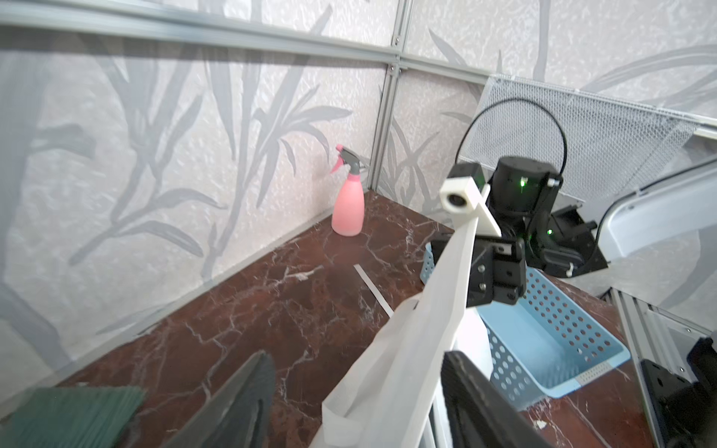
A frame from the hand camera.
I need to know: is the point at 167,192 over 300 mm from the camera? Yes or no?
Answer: yes
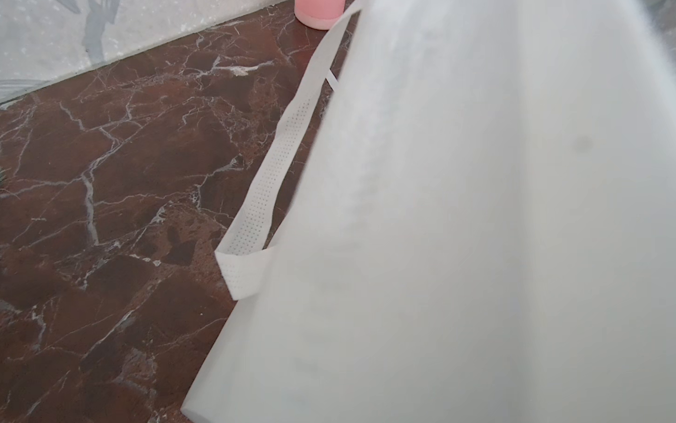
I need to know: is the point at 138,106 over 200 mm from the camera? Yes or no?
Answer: yes
